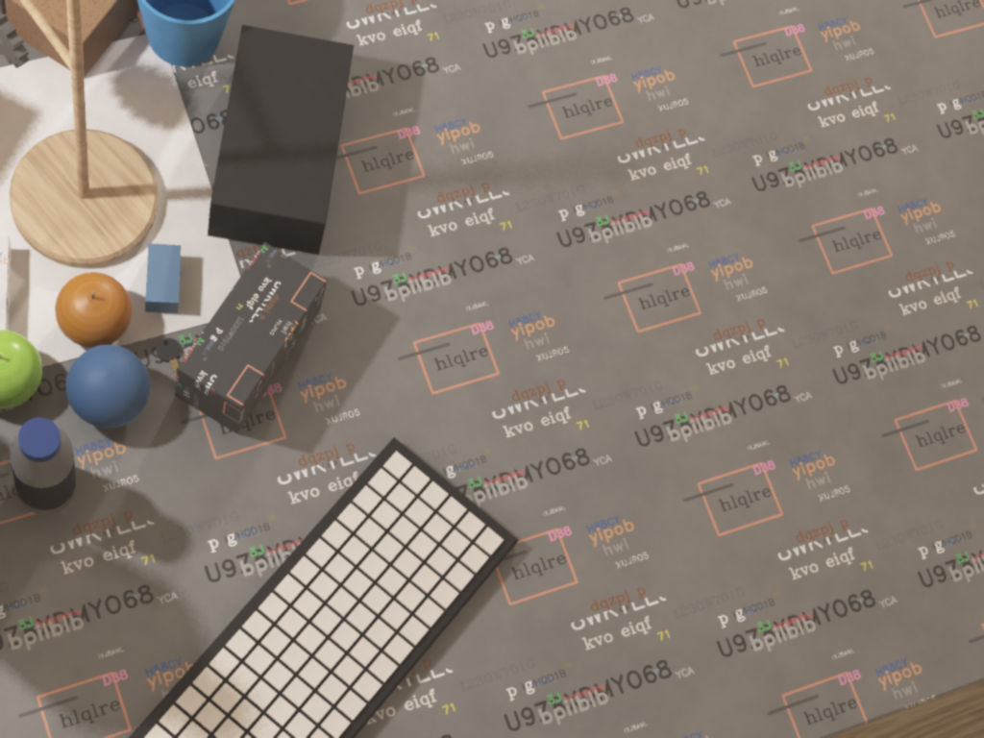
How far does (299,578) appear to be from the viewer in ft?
5.349

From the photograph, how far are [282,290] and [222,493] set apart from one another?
6.59 inches

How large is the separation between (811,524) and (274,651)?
45.6cm

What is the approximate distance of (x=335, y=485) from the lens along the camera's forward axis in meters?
1.677

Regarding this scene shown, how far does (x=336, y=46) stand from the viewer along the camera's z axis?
1.725 metres

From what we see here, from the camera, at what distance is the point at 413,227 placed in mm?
1760

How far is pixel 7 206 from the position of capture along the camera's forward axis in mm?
1707

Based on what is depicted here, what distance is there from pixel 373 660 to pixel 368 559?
0.260ft

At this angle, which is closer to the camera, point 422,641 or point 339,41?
point 422,641

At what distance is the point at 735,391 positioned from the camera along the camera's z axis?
175.8 cm

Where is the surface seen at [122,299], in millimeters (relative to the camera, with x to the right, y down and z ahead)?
(-290, -55, 1648)

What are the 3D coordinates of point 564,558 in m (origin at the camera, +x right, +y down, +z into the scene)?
(0.058, 0.153, 1.688)

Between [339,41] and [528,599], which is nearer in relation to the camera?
[528,599]

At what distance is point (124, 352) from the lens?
1628mm

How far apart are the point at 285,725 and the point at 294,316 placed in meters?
0.315

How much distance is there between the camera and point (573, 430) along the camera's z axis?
1724 millimetres

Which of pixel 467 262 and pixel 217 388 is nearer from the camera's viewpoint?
pixel 217 388
